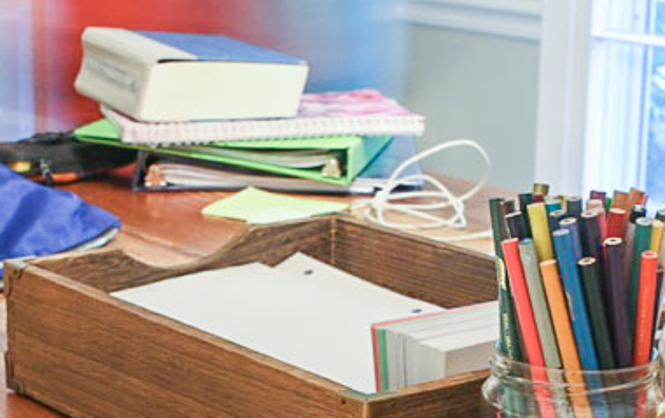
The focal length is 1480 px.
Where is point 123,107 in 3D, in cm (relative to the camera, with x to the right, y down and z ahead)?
(-25, -12, 177)

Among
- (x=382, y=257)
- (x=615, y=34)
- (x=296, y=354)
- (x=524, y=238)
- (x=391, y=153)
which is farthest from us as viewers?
(x=615, y=34)

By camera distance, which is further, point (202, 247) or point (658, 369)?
point (202, 247)

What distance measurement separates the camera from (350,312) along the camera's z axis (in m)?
1.06

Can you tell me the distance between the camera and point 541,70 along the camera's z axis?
302cm

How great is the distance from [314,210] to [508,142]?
1562 millimetres

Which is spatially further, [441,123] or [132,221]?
[441,123]

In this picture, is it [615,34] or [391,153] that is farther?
[615,34]

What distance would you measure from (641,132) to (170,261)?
172 centimetres

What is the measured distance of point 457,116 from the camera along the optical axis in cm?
324

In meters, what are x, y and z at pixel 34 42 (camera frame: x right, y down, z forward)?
(-0.61, -0.34, 3.00)

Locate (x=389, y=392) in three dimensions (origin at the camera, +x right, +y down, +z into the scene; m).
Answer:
(0.03, 0.10, 0.79)

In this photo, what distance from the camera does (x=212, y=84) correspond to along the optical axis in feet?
5.77

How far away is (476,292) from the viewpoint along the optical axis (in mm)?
1102

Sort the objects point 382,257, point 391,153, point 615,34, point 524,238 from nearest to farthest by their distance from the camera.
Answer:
point 524,238, point 382,257, point 391,153, point 615,34

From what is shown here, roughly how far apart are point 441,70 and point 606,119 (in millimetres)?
425

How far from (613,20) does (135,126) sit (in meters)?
1.47

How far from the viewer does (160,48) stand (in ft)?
5.82

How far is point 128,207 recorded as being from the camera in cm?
168

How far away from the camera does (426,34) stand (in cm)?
329

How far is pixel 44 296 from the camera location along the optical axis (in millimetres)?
1022

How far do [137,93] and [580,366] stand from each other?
1078 millimetres

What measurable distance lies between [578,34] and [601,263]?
2.27 metres
